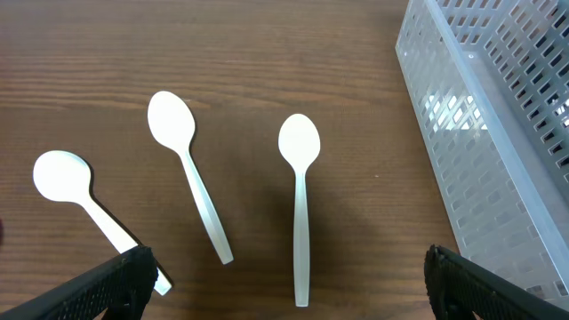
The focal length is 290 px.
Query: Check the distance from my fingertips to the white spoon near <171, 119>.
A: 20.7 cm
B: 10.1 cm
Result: A
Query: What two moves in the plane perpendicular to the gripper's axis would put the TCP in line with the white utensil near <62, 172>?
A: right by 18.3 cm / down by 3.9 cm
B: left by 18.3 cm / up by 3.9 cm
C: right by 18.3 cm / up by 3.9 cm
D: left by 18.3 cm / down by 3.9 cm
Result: D
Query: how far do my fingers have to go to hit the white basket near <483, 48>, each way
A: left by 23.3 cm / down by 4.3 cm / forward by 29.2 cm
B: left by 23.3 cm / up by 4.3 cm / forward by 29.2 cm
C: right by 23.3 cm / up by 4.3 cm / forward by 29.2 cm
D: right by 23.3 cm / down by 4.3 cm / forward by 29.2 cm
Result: C
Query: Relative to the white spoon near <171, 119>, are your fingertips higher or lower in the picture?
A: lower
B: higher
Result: A
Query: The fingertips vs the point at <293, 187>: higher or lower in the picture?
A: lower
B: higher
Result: A
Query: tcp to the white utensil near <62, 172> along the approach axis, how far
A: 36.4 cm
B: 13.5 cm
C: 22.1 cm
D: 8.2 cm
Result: B
